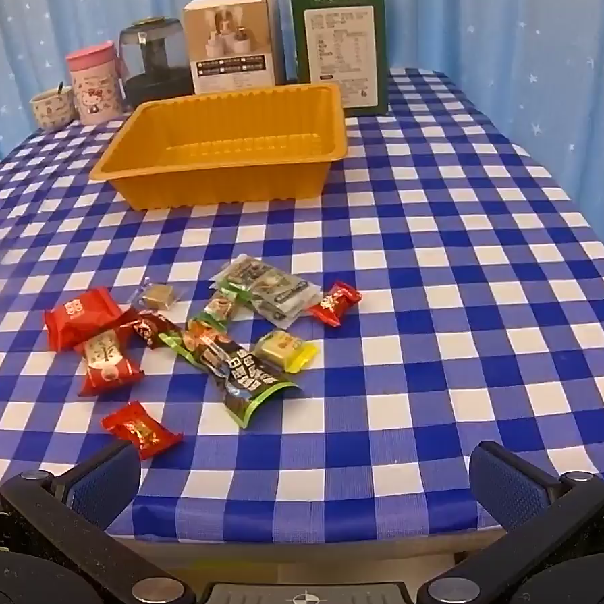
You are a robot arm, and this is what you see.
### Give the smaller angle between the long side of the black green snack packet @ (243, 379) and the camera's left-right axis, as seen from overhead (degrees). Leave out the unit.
46

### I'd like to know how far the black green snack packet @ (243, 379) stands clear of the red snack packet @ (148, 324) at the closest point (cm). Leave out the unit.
1.9

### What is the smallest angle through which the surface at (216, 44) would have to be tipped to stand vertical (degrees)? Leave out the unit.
2

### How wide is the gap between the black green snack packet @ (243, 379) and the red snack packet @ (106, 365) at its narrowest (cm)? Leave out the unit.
3.6

